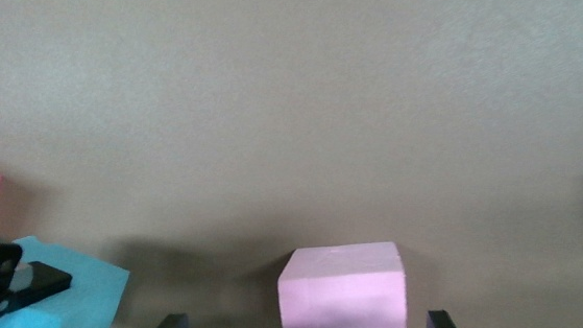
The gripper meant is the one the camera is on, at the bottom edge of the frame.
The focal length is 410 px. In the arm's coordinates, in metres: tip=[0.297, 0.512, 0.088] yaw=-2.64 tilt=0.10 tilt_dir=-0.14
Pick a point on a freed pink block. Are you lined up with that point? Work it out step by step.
Freed pink block: pixel (341, 294)
Spot straight below the gripper: (316, 296)
Gap right in the image ≈ 0.011 m
Gap up in the image ≈ 0.002 m
Image right, in the arm's axes = (cos(yaw), sin(yaw)) = (cos(-2.64), sin(-2.64)) = (-0.877, -0.481)
Image up, in the arm's axes = (-sin(yaw), cos(yaw)) = (0.481, -0.877)
Move = gap right × image right + gap up × image up = 0.011 × (-0.877, -0.481) + 0.002 × (0.481, -0.877) = (-0.009, -0.007) m
New position = tip + move = (0.297, 0.512) + (-0.009, -0.007) = (0.288, 0.505) m
Length of the move = √((-0.009)² + (-0.007)²) = 0.011 m
Lined up (within 0.02 m)? 0.011 < 0.02, so yes
